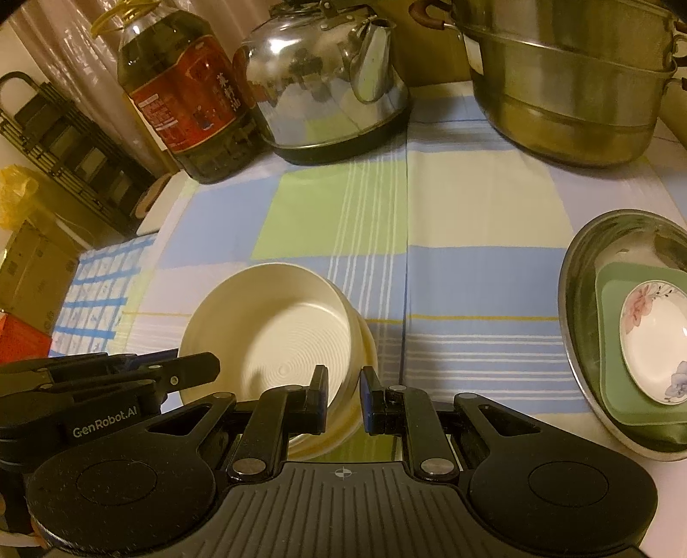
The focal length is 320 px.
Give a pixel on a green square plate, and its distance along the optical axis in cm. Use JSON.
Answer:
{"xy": [610, 369], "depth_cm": 17.6}

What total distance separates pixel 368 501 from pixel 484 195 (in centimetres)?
31.9

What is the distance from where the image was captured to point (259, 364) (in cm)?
19.4

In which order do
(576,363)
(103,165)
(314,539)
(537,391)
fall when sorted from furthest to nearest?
(103,165) > (537,391) > (576,363) > (314,539)

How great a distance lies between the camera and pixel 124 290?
89.6 cm

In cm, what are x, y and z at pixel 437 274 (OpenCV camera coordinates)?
(8.3, -2.0, 27.2)

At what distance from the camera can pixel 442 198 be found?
311 mm

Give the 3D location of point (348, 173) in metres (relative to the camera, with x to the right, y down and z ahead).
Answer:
(0.007, -0.155, 0.379)

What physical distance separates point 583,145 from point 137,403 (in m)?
0.41

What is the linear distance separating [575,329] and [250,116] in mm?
493

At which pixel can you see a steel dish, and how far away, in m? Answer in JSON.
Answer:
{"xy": [579, 309], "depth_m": 0.189}

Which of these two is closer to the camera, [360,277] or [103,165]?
[360,277]

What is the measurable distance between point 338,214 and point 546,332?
0.797 ft

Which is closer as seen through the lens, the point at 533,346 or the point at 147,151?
the point at 533,346

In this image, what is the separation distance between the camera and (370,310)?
10.90 inches

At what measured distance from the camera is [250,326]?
0.651ft

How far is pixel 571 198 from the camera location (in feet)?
0.85

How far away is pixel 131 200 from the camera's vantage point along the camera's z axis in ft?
5.79

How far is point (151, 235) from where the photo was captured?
104.1 cm

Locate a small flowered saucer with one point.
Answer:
(653,338)
